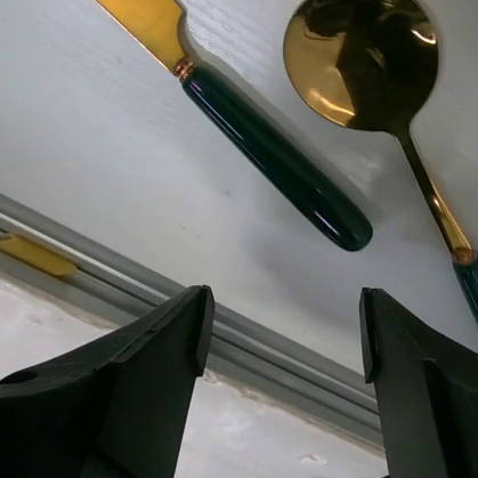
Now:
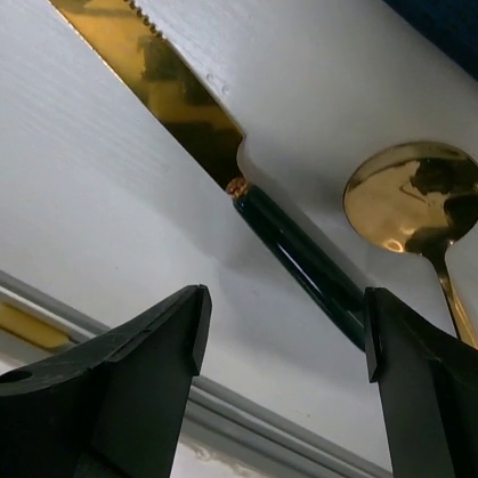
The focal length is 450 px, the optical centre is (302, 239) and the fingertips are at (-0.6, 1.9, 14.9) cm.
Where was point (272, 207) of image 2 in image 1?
[223, 91]
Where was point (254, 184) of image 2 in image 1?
[200, 63]
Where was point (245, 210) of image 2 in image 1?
[195, 92]
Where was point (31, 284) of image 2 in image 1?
[38, 211]
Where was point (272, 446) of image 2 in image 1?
[280, 372]
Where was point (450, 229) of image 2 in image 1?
[406, 96]
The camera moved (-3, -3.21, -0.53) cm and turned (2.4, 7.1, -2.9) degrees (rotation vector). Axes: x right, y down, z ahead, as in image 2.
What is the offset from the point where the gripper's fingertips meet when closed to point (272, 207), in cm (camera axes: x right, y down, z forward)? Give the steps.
Match in image 1: (223, 91)
Lens distortion: small
Without the rotation = (223, 91) rotated by (-2.4, -7.1, 2.9) degrees = (173, 102)
Disparity in y = 102 - 207 = -105 px
Pixels from centre = 102 - 239 = -137 px
Depth = (focal length * move down - pixels from centre * move ahead) / disparity = (450 * (-3.21) - (-137) * (-0.53)) / (-105) = (-1444.5 - 72.61) / (-105) = -1517.11 / (-105) = 14.4 cm
Right of the camera = (x - centre x) * depth / focal length = (272 - 302) * 14.4 / 450 = -1.0 cm
Down from the camera = (y - centre y) * depth / focal length = (207 - 239) * 14.4 / 450 = -1.0 cm
From the fingertips = (right, down, depth) - fingertips = (-1.0, -1.0, 14.4) - (-0.6, 1.9, 14.9) = (-0.4, -2.9, -0.5) cm
Is that point where the fingertips would close? no
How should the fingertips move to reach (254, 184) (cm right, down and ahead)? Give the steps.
Match in image 1: (200, 63)
Lens distortion: small
Without the rotation = (200, 63) rotated by (-2.4, -7.1, 2.9) degrees = (150, 72)
Disparity in y = 72 - 184 = -112 px
Pixels from centre = 72 - 239 = -167 px
Depth = (focal length * move down - pixels from centre * move ahead) / disparity = (450 * (-3.21) - (-167) * (-0.53)) / (-112) = (-1444.5 - 88.51) / (-112) = -1533.01 / (-112) = 13.7 cm
Right of the camera = (x - centre x) * depth / focal length = (254 - 302) * 13.7 / 450 = -1.5 cm
Down from the camera = (y - centre y) * depth / focal length = (184 - 239) * 13.7 / 450 = -1.7 cm
From the fingertips = (right, down, depth) - fingertips = (-1.5, -1.7, 13.7) - (-0.6, 1.9, 14.9) = (-0.9, -3.6, -1.2) cm
Is that point where the fingertips would close? no
